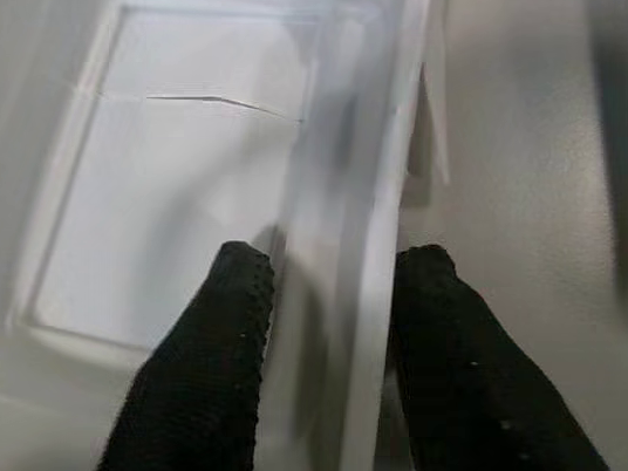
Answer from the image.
What's the camera depth reading for the spot at column 186, row 244? Round it.

5 in

i need the depth for the spot at column 94, row 188
Round it.

5 in

need distance the spot at column 53, row 170 to the spot at column 327, row 176
Round it.

3 in

Need to know the nearer one: the spot at column 327, row 176 or the spot at column 386, row 203.

the spot at column 386, row 203

How far does the spot at column 53, row 170 lie from the point of view of this shot? Round it.

5 in

Compute the depth of the spot at column 299, row 205 in camera coordinates. Round it.

5 in

